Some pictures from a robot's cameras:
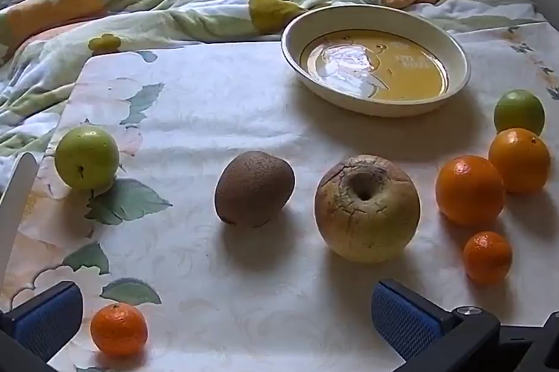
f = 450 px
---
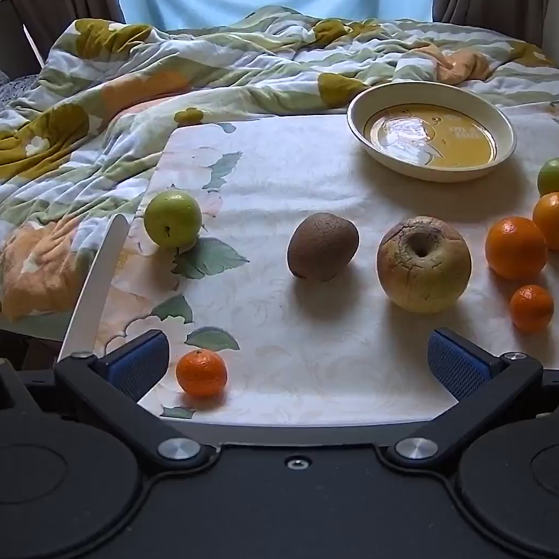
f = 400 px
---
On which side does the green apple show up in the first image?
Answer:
left
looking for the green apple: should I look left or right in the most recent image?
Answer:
left
